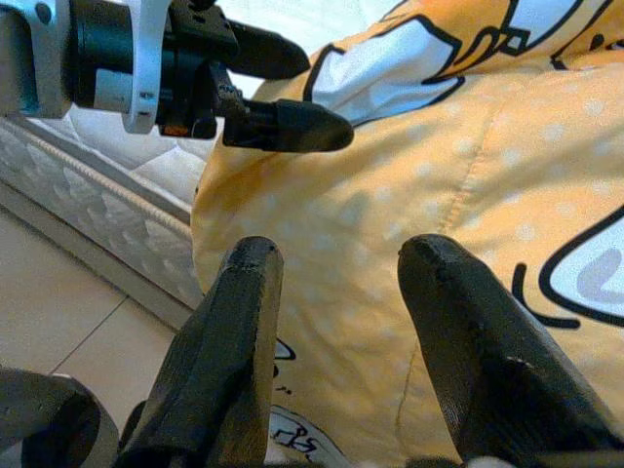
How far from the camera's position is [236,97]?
17.5 centimetres

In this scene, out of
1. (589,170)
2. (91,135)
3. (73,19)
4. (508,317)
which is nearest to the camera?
(508,317)

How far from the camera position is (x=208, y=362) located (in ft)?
0.20

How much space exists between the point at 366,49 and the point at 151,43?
0.496ft

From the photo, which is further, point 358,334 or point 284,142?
point 358,334

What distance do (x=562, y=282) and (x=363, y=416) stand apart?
200mm

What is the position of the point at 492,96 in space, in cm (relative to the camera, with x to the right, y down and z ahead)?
(13.3, -10.0, 27.3)

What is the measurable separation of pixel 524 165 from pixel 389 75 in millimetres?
105

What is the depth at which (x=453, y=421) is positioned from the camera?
7.9cm

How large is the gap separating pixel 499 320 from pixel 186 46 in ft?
0.57

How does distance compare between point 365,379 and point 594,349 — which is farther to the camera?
point 365,379

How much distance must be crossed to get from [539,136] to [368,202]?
0.379ft

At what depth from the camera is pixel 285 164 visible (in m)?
0.28

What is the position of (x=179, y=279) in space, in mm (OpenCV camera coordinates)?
(-154, 52, 487)

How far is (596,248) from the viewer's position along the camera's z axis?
0.23m

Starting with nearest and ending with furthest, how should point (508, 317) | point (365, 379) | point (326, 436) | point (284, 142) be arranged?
point (508, 317), point (284, 142), point (365, 379), point (326, 436)

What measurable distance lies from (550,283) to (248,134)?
190 millimetres

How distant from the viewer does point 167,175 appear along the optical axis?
364 mm

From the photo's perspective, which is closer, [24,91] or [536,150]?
[24,91]

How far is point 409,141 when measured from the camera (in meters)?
0.26

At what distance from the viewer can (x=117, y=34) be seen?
0.17 m

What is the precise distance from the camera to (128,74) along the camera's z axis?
6.80 inches

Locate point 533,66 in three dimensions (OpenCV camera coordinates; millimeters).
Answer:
(180, -135, 303)
